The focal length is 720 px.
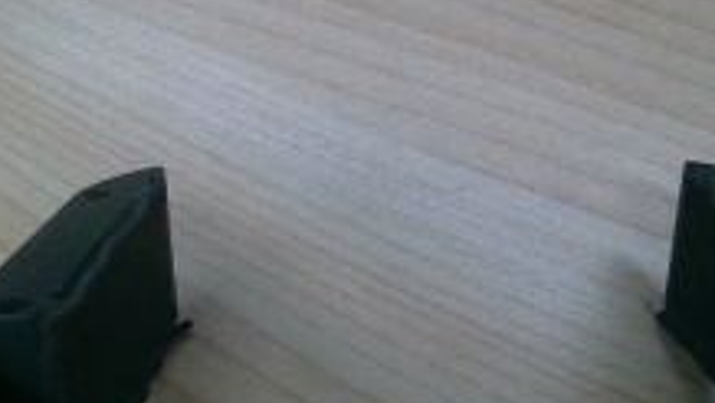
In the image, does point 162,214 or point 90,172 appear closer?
point 162,214

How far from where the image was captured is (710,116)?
12.3 centimetres

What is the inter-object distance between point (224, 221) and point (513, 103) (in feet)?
0.175

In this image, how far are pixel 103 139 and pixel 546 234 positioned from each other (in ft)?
0.246

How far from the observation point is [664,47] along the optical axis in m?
0.129

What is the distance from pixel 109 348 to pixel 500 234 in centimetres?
6.4

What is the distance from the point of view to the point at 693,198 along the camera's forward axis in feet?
0.276

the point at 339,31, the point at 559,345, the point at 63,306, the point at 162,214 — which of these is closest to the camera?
the point at 63,306

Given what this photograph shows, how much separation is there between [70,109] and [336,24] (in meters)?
0.049

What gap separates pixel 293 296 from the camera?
0.359ft

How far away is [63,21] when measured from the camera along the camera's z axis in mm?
132

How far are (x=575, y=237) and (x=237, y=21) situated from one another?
0.071 meters

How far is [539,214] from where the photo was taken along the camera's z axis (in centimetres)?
11.5

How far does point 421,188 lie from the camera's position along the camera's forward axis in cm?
11.7

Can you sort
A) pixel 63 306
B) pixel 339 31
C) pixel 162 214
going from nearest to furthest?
pixel 63 306, pixel 162 214, pixel 339 31

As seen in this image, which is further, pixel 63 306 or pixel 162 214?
pixel 162 214

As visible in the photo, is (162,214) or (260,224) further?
(260,224)

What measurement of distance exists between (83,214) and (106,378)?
0.057 ft

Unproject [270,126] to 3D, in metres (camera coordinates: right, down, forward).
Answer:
(-0.015, -0.013, 0.122)

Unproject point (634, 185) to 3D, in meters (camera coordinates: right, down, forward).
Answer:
(0.046, -0.003, 0.117)

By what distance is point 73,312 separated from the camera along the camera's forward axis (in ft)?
0.208

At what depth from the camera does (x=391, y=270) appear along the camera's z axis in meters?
0.111

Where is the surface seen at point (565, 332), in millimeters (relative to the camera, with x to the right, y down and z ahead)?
(31, 19, 107)
